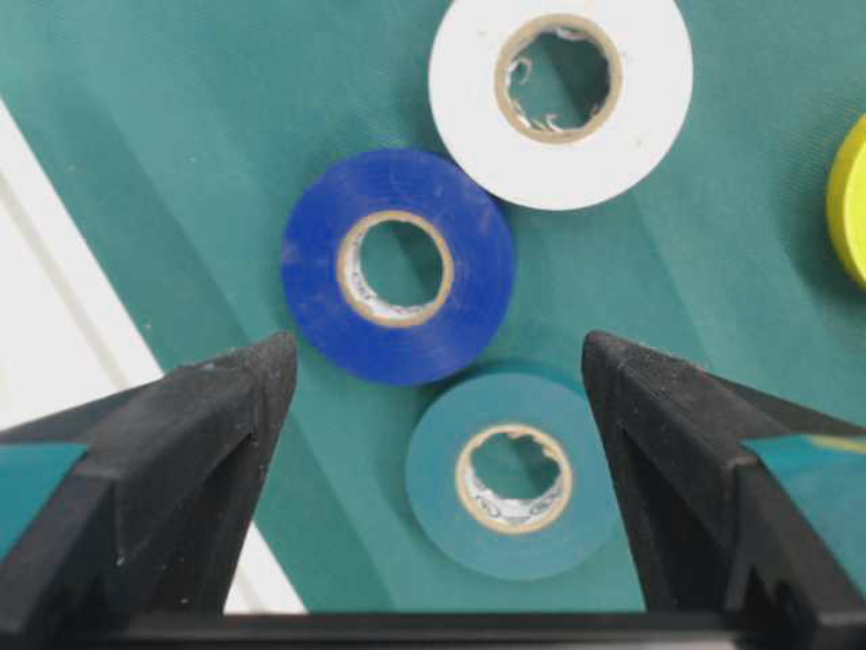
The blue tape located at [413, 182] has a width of 74 mm.
